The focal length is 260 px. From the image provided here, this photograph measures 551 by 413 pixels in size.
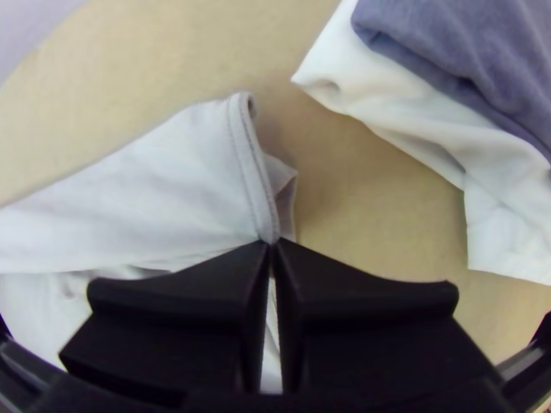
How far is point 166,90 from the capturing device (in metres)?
0.149

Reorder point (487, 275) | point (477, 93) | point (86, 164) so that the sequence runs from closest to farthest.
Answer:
point (477, 93) < point (487, 275) < point (86, 164)

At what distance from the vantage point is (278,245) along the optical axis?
0.307ft

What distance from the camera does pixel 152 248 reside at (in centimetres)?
13.3

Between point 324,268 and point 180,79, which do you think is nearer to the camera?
point 324,268

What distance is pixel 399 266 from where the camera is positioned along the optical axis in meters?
0.145

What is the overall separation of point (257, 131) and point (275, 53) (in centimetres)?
5.1

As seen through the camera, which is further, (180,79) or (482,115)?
(180,79)

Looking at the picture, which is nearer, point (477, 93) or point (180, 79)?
point (477, 93)

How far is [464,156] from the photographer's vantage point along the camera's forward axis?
107 millimetres

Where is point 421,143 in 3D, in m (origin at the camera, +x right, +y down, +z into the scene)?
(0.080, -0.033, 0.126)

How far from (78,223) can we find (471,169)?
0.789ft

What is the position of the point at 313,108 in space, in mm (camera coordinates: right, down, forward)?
(22, -55, 141)

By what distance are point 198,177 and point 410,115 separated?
10.4 cm

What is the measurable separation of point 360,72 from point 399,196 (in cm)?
7.4

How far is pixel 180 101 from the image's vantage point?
0.487ft

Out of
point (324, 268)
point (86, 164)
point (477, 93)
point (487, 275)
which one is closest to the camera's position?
point (324, 268)

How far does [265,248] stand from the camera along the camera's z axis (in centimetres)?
9.2

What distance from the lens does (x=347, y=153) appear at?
0.142 m

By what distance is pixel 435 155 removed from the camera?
0.417 ft

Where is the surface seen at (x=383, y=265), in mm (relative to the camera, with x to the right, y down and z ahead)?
(64, 36, 146)

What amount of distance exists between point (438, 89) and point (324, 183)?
80 mm

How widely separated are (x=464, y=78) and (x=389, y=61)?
4.0cm
